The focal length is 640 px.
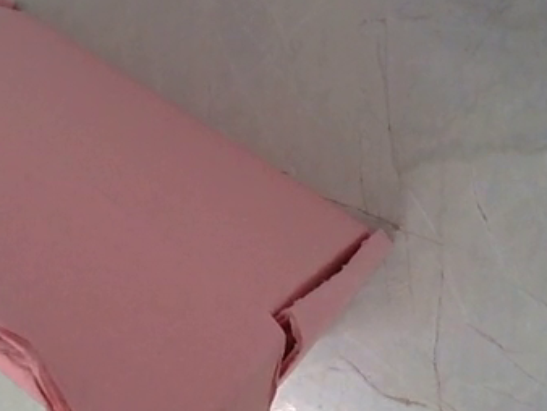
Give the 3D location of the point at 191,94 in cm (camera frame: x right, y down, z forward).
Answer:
(-2.7, -3.5, 20.5)

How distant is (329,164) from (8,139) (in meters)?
0.106

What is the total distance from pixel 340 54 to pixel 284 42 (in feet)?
0.057

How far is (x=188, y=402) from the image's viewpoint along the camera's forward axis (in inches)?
3.03

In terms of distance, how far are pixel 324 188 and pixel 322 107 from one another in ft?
0.078

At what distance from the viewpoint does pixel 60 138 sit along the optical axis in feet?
0.395

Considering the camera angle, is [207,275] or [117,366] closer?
[117,366]

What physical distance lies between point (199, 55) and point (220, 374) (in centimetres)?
13.9

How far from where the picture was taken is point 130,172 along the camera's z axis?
122mm

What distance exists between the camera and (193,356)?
84mm

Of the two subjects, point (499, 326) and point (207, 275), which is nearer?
point (207, 275)

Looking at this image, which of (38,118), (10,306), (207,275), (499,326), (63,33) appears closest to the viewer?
(10,306)

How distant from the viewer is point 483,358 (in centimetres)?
18.9

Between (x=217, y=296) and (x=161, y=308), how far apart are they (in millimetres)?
12

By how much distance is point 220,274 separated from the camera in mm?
105

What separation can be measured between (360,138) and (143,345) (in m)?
0.125

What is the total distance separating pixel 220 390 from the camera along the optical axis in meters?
0.081

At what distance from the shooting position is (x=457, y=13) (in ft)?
0.597

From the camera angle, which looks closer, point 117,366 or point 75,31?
point 117,366

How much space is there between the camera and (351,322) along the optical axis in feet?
0.651

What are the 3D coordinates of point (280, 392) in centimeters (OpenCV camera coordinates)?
(0.2, 6.2, 20.7)

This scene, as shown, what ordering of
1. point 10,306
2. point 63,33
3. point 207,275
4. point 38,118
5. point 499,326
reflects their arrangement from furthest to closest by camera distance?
point 63,33 > point 499,326 > point 38,118 > point 207,275 > point 10,306

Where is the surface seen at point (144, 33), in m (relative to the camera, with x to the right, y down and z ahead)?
(-0.042, -0.056, 0.208)
